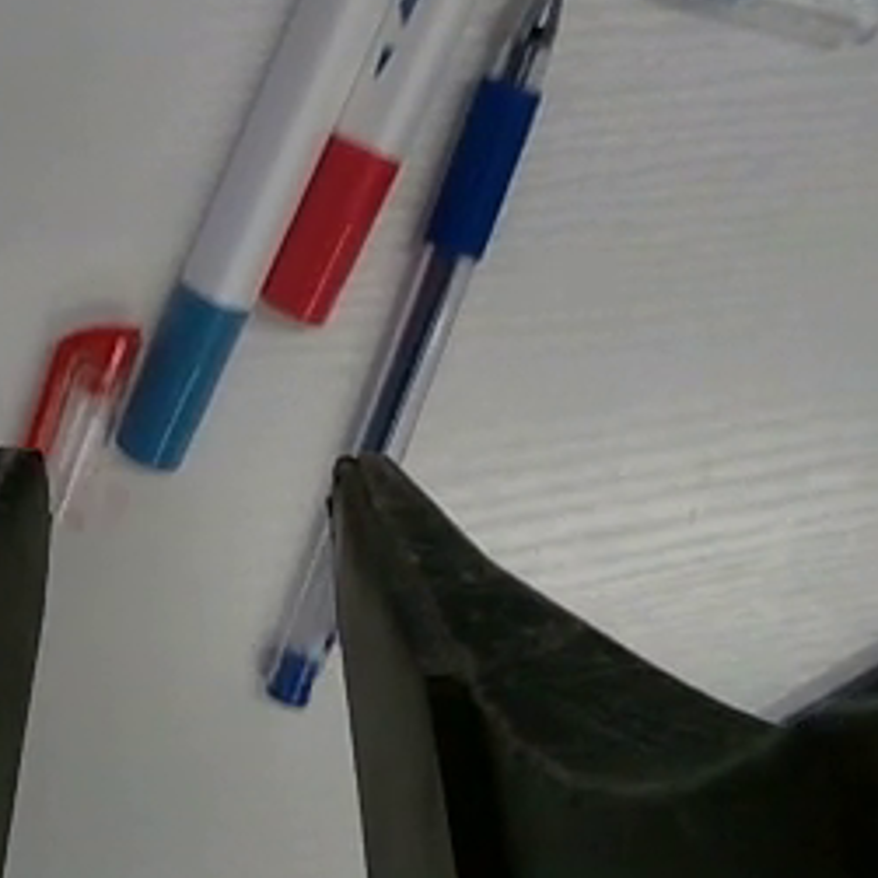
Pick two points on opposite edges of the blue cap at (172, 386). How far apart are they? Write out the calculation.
Physical span: about 2.9 cm
Edge pixels: (138, 463), (210, 304)
Span in pixels = sqrt((210 - 138)^2 + (463 - 304)^2) = 175 px
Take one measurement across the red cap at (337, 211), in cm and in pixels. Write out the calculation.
Physical span: about 3.0 cm
Edge pixels: (290, 317), (366, 148)
Span in pixels = sqrt((366 - 290)^2 + (317 - 148)^2) = 185 px
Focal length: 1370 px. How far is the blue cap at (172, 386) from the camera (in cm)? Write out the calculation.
Distance from the camera = focal length * physical span / span in pixels = 1370 * 2.9 / 175 = 22.7 cm
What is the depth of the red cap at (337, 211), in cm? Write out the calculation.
Distance from the camera = focal length * physical span / span in pixels = 1370 * 3.0 / 185 = 22.2 cm
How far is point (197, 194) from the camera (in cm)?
22.4
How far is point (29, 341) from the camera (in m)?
0.23
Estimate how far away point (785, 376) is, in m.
0.24
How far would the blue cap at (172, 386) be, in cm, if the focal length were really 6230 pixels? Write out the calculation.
Distance from the camera = focal length * physical span / span in pixels = 6230 * 2.9 / 175 = 103.2 cm
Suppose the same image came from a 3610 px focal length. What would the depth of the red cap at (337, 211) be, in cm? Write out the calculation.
Distance from the camera = focal length * physical span / span in pixels = 3610 * 3.0 / 185 = 58.5 cm
